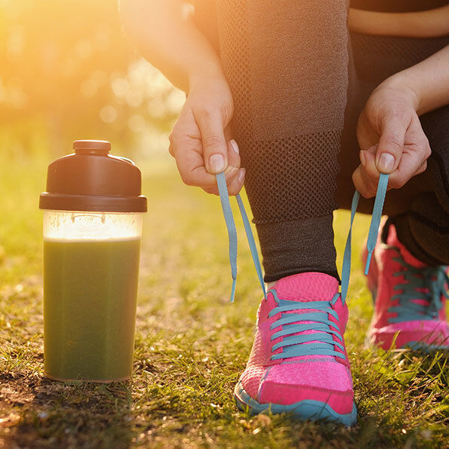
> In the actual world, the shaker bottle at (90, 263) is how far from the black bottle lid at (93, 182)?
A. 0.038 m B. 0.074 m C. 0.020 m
B
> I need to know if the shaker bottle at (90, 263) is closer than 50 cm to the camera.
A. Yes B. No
B
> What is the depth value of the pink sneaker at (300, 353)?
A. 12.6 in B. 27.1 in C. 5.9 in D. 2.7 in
B
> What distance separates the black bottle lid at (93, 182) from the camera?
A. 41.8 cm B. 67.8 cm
B
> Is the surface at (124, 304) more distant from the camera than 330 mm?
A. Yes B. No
A
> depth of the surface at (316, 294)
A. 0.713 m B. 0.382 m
A
